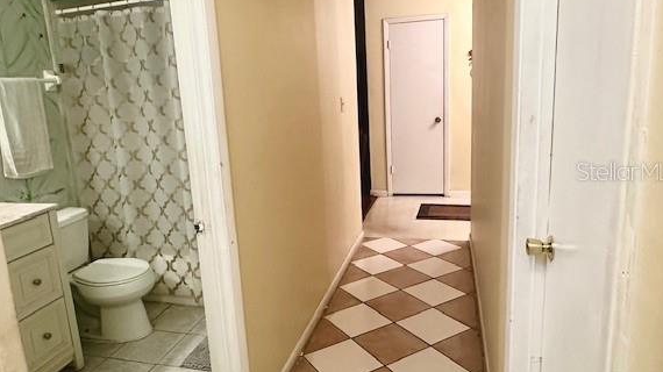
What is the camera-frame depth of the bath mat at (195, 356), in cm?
227.5
